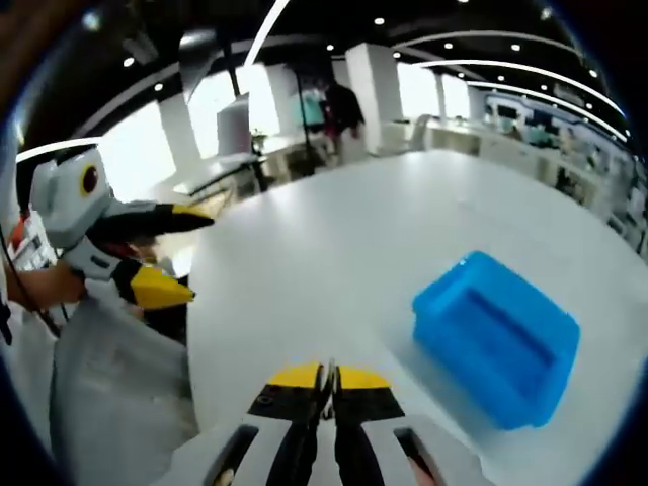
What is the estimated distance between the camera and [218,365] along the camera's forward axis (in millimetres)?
205

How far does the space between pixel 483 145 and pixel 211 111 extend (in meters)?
4.155

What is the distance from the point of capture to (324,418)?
0.492ft

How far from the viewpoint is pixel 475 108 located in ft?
11.455

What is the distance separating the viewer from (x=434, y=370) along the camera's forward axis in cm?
16.6

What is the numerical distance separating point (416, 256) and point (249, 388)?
280mm

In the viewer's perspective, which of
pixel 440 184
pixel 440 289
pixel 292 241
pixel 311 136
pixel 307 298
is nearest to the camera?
pixel 440 289

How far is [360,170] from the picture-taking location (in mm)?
688

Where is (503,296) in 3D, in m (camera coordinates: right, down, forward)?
(0.204, 0.045, 0.180)

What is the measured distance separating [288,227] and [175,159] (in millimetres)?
3893

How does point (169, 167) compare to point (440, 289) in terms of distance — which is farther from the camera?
point (169, 167)

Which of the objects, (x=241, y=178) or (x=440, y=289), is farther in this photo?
(x=241, y=178)

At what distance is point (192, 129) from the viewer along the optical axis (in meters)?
2.691

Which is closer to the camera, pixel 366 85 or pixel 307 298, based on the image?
pixel 307 298

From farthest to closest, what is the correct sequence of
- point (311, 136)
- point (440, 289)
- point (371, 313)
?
point (311, 136) > point (371, 313) > point (440, 289)

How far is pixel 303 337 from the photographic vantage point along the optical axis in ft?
0.741

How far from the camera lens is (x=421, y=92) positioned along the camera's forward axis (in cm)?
350.6

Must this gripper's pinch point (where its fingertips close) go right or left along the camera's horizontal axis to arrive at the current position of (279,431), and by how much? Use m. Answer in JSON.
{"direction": "left", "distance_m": 0.018}

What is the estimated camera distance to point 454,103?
146.14 inches

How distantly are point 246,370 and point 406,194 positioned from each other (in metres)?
0.481

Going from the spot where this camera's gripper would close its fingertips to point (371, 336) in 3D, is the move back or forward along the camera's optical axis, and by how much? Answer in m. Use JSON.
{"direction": "forward", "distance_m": 0.087}

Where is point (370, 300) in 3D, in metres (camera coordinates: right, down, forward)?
(0.053, 0.052, 0.253)

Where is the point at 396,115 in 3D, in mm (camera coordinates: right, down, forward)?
(1273, -2573, 3119)

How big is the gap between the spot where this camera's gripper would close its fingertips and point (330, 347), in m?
0.091

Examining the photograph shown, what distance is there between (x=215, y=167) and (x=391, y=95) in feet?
11.813

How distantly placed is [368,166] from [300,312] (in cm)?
64.0

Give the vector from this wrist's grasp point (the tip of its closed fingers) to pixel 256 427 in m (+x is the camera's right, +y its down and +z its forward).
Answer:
(-0.026, -0.009, -0.077)
